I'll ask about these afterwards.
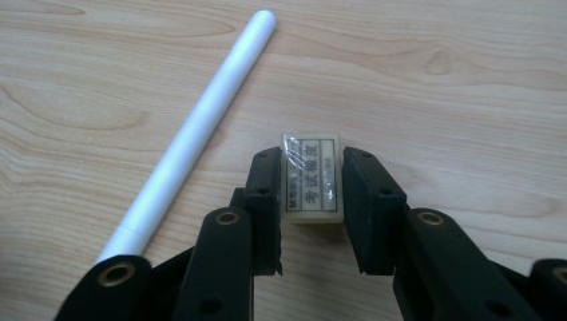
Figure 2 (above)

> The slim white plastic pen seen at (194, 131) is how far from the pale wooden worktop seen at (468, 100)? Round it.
Close to 12 centimetres.
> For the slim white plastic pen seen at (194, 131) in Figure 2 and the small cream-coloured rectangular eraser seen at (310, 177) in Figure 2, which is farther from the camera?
The slim white plastic pen is the more distant one.
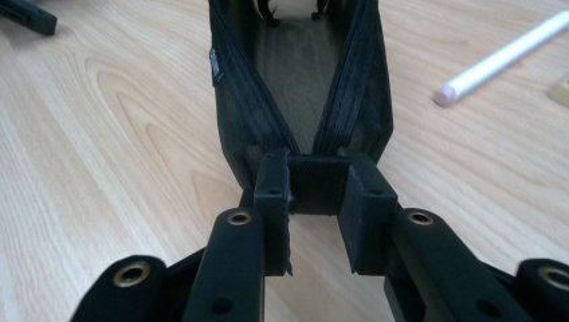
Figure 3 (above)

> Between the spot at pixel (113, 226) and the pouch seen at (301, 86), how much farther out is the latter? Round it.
The gap is 5 centimetres.
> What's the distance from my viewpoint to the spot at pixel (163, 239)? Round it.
Its depth is about 15 centimetres.
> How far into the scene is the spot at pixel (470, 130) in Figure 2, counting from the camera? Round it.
Looks like 12 centimetres.
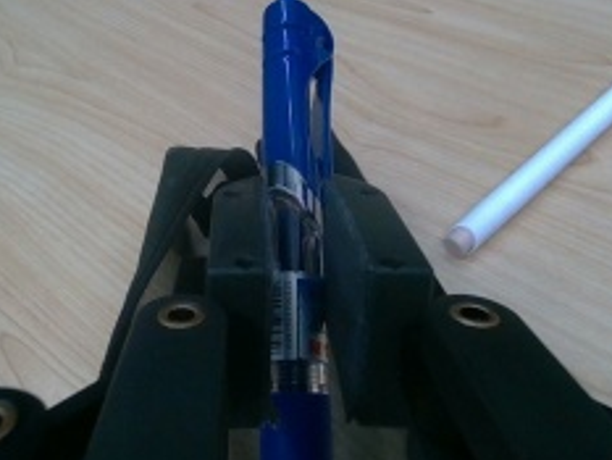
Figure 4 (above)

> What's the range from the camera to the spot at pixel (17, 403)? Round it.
The depth is 6 centimetres.
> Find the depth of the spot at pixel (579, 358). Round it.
21 centimetres, roughly.
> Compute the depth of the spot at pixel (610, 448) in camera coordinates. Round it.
The camera is 5 centimetres from the spot at pixel (610, 448).
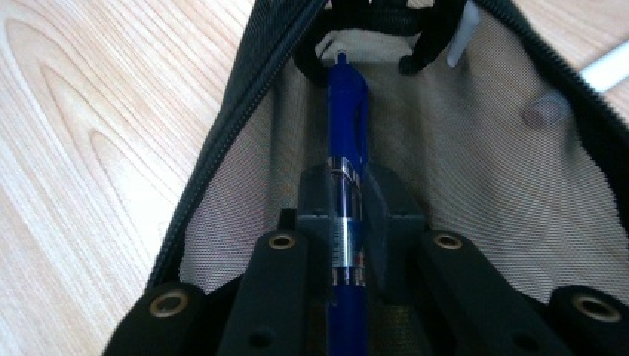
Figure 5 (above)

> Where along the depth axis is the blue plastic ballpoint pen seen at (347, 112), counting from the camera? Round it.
About 11 centimetres.
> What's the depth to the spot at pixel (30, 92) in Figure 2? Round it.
Close to 16 centimetres.
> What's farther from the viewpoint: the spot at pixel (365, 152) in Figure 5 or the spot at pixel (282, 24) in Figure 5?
My answer is the spot at pixel (365, 152) in Figure 5.
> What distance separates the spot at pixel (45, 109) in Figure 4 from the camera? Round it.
The camera is 33 centimetres from the spot at pixel (45, 109) in Figure 4.
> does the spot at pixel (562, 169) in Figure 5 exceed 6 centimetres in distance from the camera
Yes.
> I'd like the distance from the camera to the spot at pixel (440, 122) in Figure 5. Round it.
I'd estimate 14 centimetres.
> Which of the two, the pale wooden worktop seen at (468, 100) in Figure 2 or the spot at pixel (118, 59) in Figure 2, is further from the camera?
The spot at pixel (118, 59) in Figure 2 is deeper.
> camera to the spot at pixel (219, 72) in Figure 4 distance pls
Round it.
33 centimetres from the camera.
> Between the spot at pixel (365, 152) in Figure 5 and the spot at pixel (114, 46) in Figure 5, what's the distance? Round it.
Somewhere around 15 centimetres.
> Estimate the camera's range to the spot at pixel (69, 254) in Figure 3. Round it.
15 centimetres or so.
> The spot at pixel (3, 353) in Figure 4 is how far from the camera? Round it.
It's 24 centimetres away.
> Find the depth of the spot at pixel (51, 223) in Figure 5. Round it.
Estimated at 14 centimetres.
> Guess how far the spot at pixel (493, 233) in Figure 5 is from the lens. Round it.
13 centimetres, roughly.
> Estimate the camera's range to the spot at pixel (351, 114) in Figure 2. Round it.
Roughly 13 centimetres from the viewpoint.
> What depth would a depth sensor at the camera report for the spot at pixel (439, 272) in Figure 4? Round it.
Roughly 24 centimetres.
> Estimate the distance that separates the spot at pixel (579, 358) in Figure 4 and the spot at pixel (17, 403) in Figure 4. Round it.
It comes to 20 centimetres.
